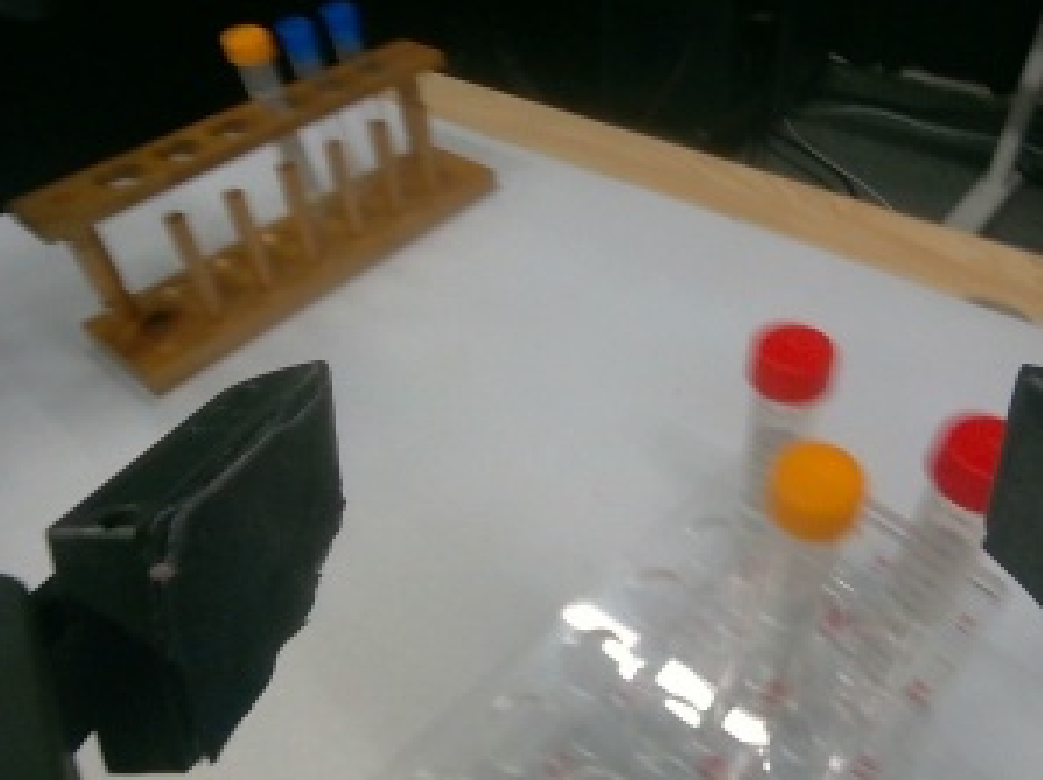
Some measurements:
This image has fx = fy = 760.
Q: Could you tell me the width of the cap near x=817, y=480 (cm)? Just the number.
A: 1.9
Q: What's the camera depth reading for the cap near x=817, y=480 (cm)? Just the number.
A: 16.4
